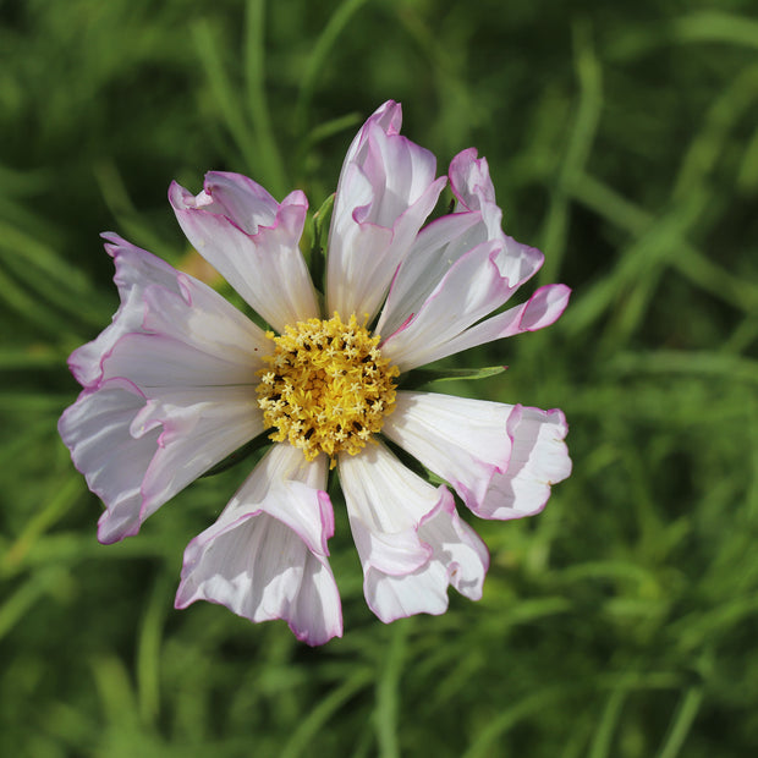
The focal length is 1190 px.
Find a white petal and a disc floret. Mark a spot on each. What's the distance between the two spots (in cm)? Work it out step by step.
White petal: pixel (375, 212), depth ≈ 14.7 cm
Disc floret: pixel (325, 386), depth ≈ 15.9 cm
Gap across the image ≈ 2.3 cm
Depth gap = 15.9 - 14.7 = 1.2 cm
Distance = sqrt(gap across the image^2 + depth gap^2) = sqrt(2.3^2 + 1.2^2) = 2.6 cm
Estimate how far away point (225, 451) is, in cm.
15.0
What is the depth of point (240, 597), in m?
0.144
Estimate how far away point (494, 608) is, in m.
0.201
